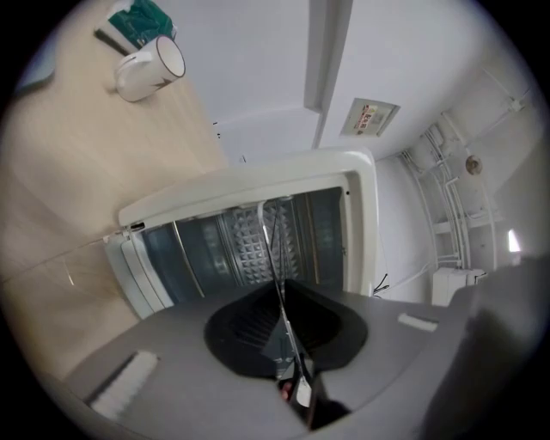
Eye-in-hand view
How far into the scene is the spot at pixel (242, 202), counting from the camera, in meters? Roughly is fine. 0.11 meters
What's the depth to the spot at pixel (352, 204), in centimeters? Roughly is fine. 9 centimeters
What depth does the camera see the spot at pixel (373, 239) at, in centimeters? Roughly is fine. 9 centimeters
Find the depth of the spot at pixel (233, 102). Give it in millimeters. 733 millimeters
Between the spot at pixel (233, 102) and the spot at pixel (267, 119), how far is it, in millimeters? 301 millimeters
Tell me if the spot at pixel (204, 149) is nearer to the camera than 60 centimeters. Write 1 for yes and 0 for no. 1
